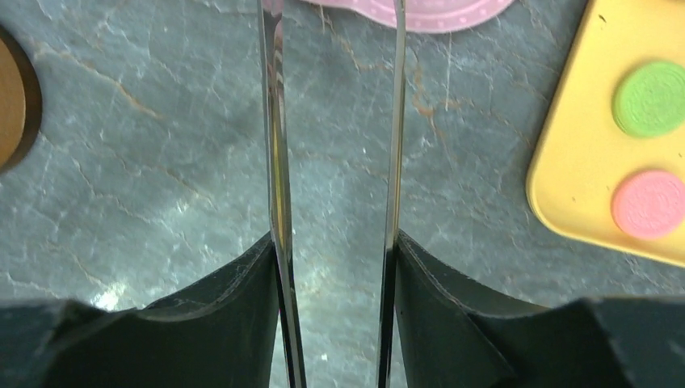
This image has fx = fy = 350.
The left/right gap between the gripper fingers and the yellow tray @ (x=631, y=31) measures 17.7 centimetres right.
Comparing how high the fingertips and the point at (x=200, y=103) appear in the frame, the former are lower.
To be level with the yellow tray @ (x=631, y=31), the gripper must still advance 12.4 centimetres.
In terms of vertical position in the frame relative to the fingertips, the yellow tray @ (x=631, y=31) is further up.
